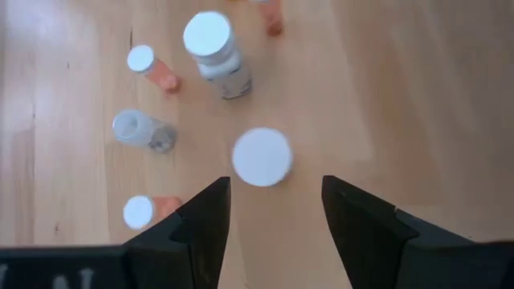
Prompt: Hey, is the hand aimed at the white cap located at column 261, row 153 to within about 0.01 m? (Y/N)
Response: N.

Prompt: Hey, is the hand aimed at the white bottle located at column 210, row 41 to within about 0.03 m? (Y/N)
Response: N.

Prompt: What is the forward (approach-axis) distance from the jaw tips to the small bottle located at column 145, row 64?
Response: Approximately 0.150 m.

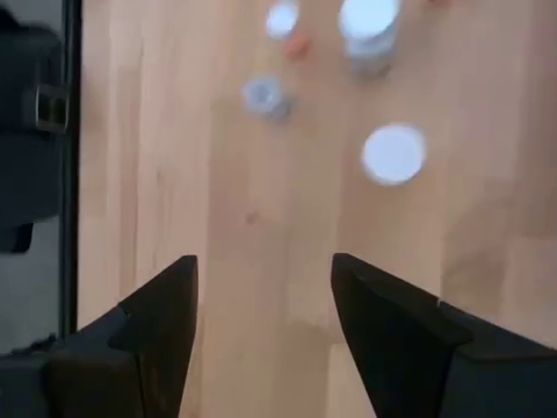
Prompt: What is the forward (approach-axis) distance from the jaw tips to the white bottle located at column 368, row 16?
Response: Approximately 0.207 m.

